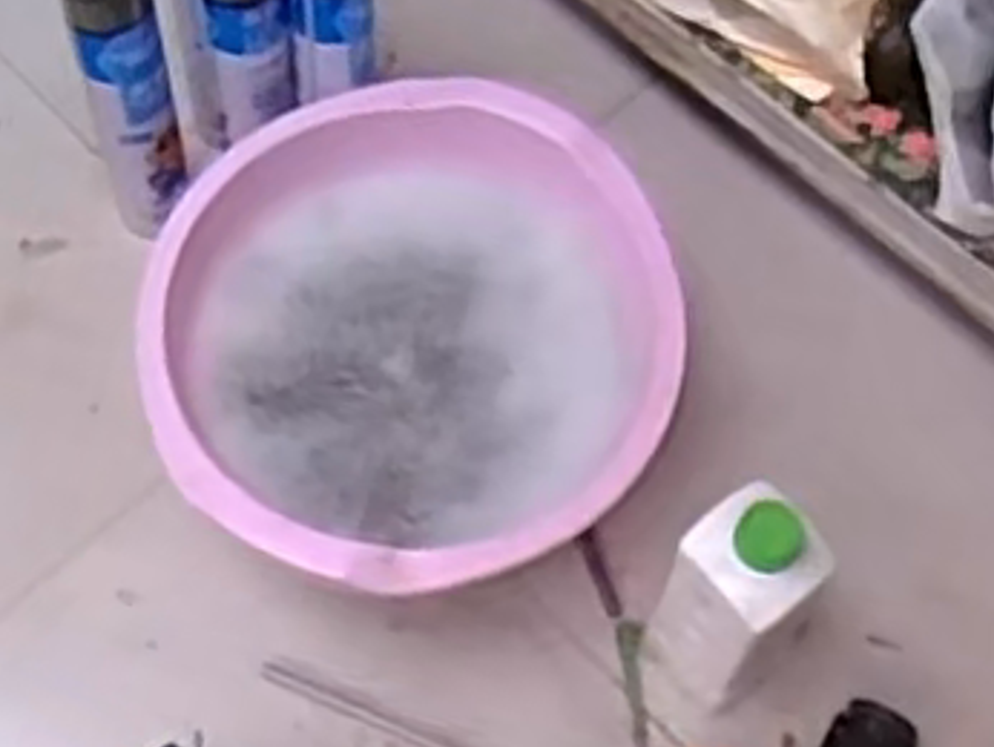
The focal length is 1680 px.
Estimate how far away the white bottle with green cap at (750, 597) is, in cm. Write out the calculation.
Edge pixels: (796, 504), (660, 671)
Actual size ≈ 14.6 cm
Size in pixels = √((796 − 660)² + (671 − 504)²) = 215 px
Depth = focal length × actual size ÷ size in pixels = 1680 × 14.6 ÷ 215 = 114.1 cm
